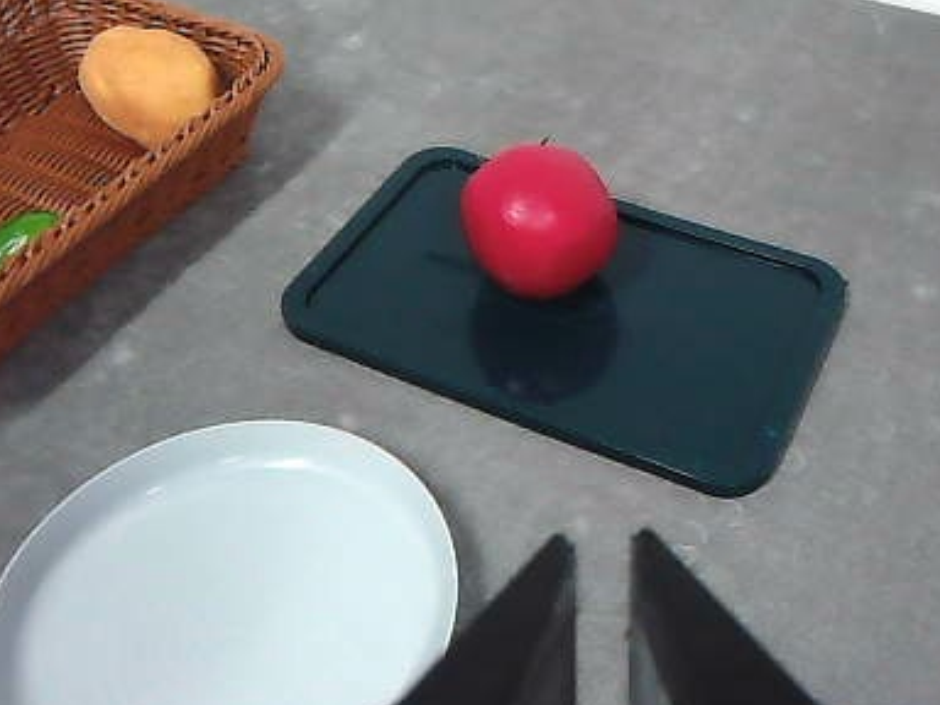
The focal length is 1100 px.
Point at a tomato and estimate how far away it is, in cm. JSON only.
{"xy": [537, 209], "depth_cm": 52.9}
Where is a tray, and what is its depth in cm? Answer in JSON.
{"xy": [679, 363], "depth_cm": 54.7}
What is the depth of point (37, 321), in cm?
55.4
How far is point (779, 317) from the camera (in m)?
0.569
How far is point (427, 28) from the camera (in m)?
0.760
